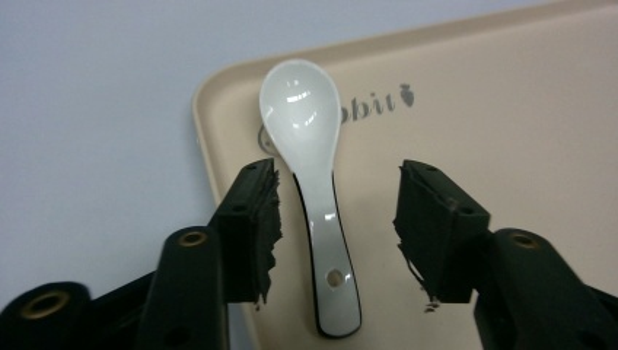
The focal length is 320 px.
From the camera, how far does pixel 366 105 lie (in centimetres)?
18.8

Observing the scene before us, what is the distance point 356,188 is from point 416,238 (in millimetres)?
68

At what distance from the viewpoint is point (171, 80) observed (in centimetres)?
19.9

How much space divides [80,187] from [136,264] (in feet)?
0.177

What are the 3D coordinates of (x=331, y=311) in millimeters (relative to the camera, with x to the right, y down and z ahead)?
(9, 53, 124)

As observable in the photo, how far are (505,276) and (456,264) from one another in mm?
15

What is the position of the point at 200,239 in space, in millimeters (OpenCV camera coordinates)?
(-24, 14, 71)

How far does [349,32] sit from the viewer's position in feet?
0.775

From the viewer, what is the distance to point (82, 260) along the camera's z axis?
5.27 inches

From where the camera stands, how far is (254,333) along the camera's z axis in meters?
0.117

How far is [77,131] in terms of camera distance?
0.173m

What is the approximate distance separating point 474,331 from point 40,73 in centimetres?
27.8

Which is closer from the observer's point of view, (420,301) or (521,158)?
(420,301)

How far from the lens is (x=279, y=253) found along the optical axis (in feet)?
0.453

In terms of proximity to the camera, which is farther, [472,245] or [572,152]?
[572,152]

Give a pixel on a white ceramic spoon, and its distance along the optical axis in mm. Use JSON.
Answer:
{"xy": [314, 190], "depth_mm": 151}

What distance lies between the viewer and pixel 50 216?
145 mm

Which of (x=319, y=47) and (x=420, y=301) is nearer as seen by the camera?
(x=420, y=301)
